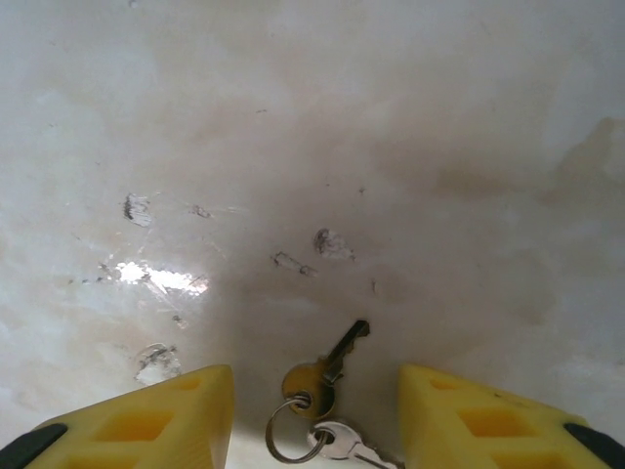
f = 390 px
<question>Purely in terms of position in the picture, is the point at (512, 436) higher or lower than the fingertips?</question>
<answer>lower</answer>
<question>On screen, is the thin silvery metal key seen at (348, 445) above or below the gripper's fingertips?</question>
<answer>below</answer>
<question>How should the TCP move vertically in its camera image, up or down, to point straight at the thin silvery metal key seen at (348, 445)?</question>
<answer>down</answer>
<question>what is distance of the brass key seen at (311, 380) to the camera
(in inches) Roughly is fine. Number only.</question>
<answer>4</answer>
